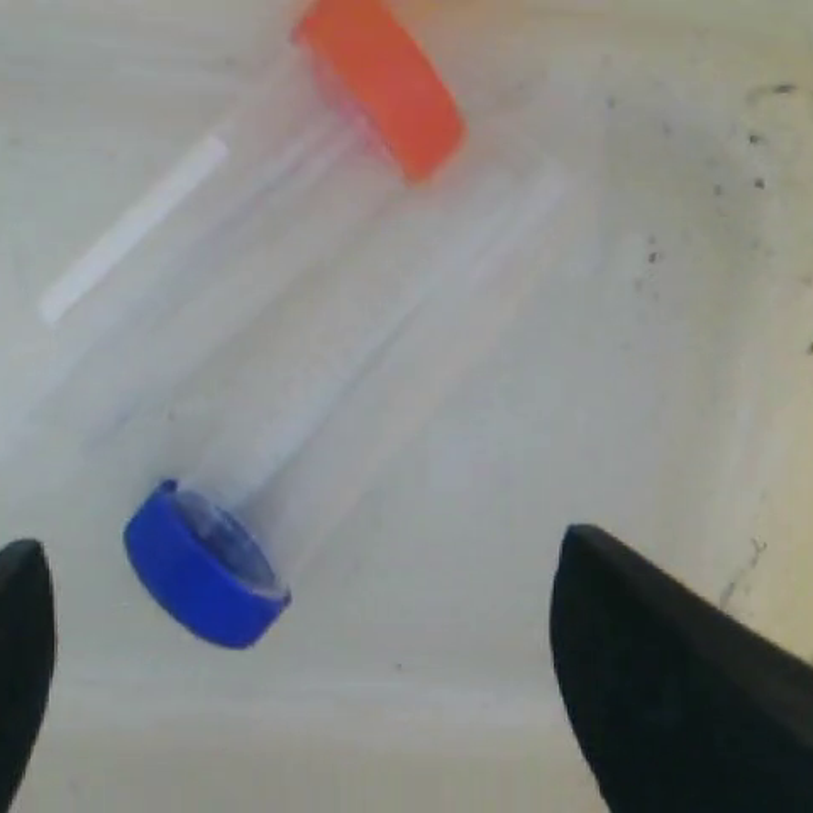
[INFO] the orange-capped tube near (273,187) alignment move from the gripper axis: 0.5 centimetres left, then 4.9 centimetres up
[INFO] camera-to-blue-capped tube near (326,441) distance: 17.5 centimetres
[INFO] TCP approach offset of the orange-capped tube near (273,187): 6.1 centimetres
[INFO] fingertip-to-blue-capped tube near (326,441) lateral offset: 0.6 centimetres right
